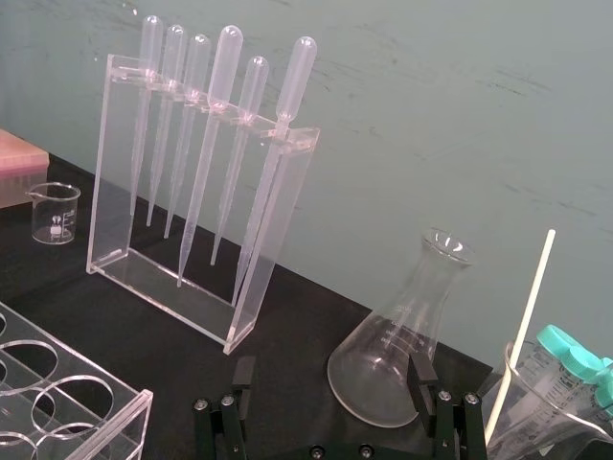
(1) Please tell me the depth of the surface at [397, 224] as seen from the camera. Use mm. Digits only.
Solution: 650
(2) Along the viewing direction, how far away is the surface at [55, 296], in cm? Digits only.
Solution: 30.2
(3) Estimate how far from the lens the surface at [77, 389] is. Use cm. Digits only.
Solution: 23.9
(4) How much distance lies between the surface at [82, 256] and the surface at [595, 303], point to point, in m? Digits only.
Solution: 0.697
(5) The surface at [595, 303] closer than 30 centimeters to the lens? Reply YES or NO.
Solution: NO
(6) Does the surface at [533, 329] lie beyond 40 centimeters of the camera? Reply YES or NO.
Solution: YES
